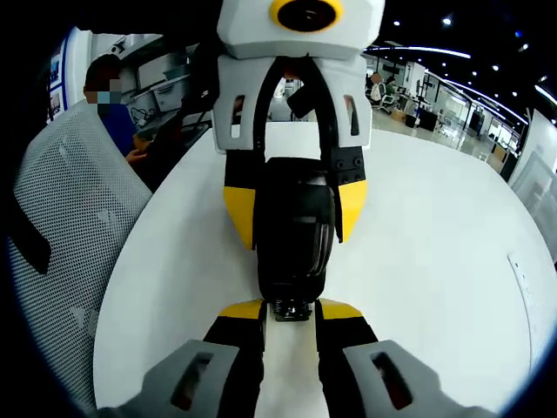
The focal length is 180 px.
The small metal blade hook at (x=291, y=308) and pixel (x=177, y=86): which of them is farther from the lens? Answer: pixel (x=177, y=86)
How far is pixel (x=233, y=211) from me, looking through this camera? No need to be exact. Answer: 12 cm
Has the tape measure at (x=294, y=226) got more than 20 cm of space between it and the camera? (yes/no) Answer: no
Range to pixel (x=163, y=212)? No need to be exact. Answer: 20 cm
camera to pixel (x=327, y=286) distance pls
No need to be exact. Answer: 14 cm
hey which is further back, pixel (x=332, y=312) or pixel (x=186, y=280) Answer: pixel (x=186, y=280)
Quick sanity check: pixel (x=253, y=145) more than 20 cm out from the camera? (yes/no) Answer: no
